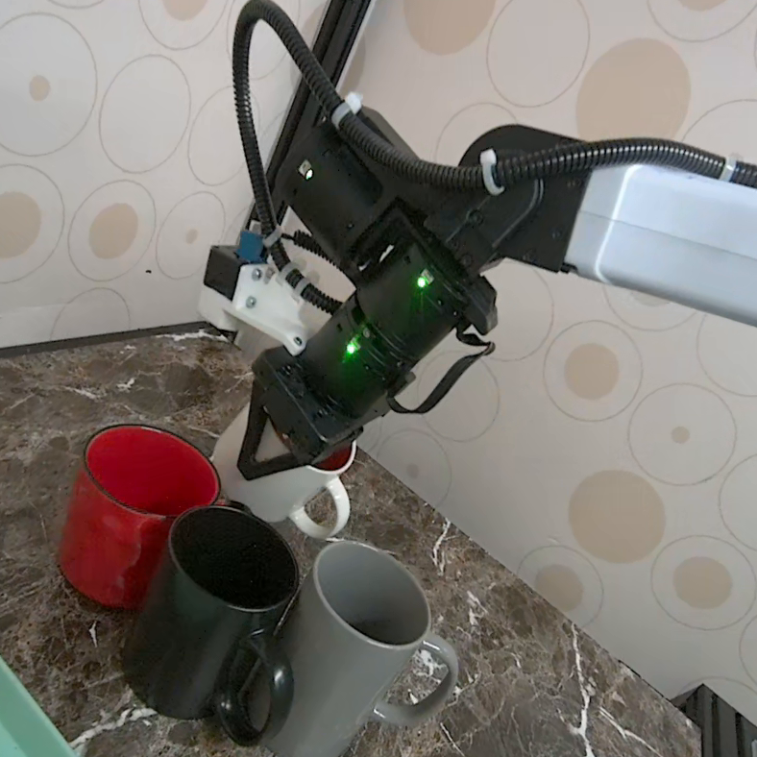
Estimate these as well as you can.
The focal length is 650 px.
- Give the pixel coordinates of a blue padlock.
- Not in frame
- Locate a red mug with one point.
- <131, 512>
